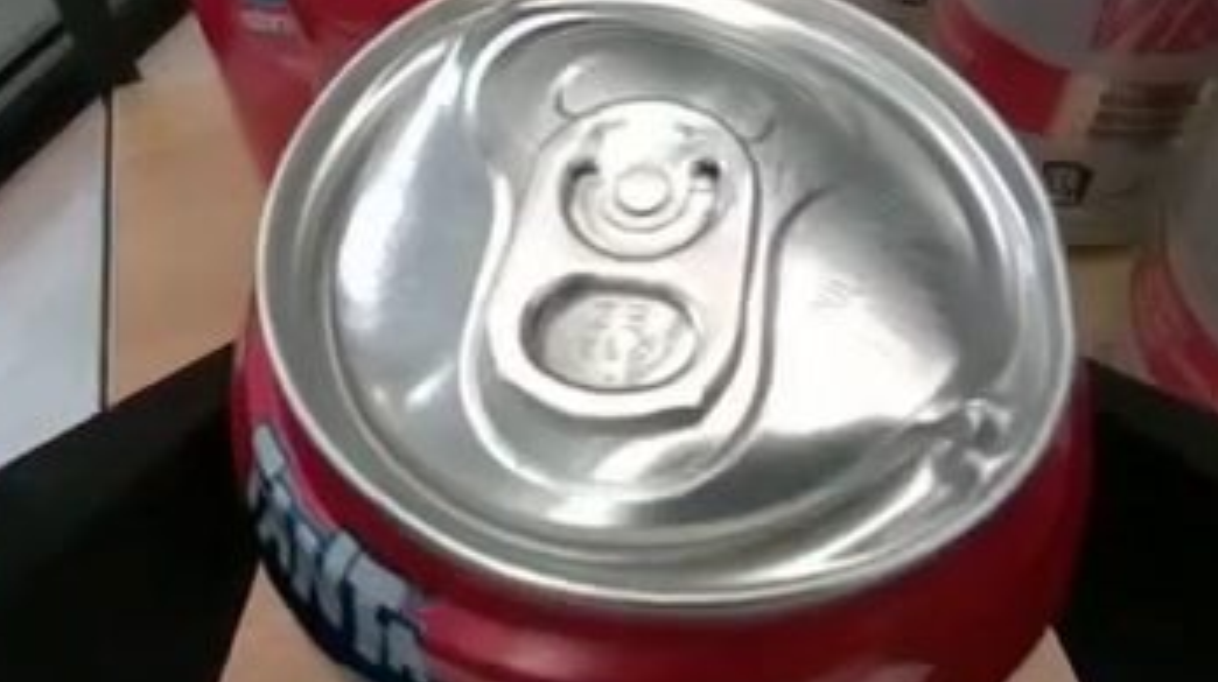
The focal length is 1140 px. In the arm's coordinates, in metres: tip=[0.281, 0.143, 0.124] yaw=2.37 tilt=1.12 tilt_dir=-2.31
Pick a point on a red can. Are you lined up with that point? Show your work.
Red can: at (659, 417)
Spot straight below the gripper: (626, 383)
Error right in the picture: about 0.000 m
Error up in the picture: about -0.025 m
Picture right, in the arm's axes = (cos(yaw), sin(yaw)) = (cos(2.37), sin(2.37)) = (-0.717, 0.697)
Picture up, in the arm's axes = (-sin(yaw), cos(yaw)) = (-0.697, -0.717)
Move = error right * picture right + error up * picture up = 0.000 * (-0.717, 0.697) + (-0.025) * (-0.697, -0.717) = (0.017, 0.018) m
Target = tip + move = (0.281, 0.143) + (0.017, 0.018) = (0.298, 0.161) m
Distance to move = sqrt(0.017^2 + 0.018^2) = 0.025 m
Lined up (within 0.02 m)? 0.025 >= 0.02, so no
